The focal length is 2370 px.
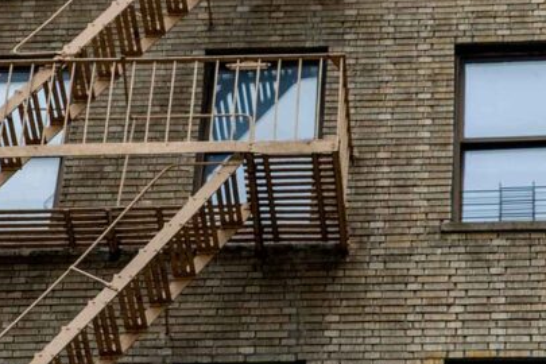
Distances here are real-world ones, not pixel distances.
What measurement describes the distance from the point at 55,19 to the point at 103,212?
103 inches

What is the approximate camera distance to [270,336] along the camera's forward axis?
1960 cm

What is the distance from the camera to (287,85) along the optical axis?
21427 millimetres

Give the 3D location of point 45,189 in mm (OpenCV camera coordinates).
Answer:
(-2007, 67, 20882)

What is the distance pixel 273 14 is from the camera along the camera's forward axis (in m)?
21.8

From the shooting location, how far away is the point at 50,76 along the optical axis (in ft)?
65.4

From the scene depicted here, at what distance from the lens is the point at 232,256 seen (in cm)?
2007

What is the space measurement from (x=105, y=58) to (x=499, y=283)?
151 inches

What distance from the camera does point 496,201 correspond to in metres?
20.4

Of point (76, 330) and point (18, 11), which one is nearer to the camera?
point (76, 330)

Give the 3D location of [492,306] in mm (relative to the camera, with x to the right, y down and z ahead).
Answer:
(1787, 1013, 19531)

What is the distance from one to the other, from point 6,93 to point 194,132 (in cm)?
176

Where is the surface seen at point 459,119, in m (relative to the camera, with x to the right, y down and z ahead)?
(1.64, -0.55, 21.01)

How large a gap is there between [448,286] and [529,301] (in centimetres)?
68

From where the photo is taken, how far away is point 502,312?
1951cm

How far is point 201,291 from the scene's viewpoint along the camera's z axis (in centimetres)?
1991

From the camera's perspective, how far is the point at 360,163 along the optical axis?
20552 mm

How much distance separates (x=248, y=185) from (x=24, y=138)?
204 centimetres

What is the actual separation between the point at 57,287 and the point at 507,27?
4.78 metres
